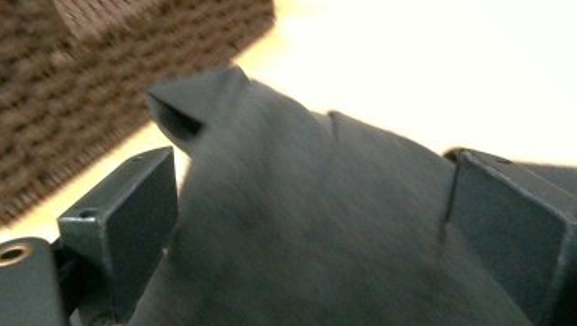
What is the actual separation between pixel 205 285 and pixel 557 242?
93mm

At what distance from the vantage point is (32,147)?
175 millimetres

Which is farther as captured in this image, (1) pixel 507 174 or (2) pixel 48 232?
(2) pixel 48 232

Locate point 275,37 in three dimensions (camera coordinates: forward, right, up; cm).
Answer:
(29.9, -1.1, 10.9)

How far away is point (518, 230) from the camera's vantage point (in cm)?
7.3

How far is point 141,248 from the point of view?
7.5 cm

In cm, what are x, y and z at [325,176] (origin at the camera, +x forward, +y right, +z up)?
(14.0, 1.5, -0.5)

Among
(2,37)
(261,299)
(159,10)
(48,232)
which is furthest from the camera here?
(159,10)

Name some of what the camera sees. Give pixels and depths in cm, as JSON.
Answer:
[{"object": "basket", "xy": [35, 80], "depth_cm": 16.4}, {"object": "dark cloth", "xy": [315, 230], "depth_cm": 13.2}]

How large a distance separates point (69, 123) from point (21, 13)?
59mm

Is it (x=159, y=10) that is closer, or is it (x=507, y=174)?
(x=507, y=174)

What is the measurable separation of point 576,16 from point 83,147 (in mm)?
401

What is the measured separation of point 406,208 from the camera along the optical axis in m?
0.138

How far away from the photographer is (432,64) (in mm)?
265

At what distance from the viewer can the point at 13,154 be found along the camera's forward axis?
0.169 metres

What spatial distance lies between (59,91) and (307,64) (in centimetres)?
17.0

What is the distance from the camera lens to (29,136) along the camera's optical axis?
17.2 cm

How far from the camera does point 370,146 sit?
0.500ft
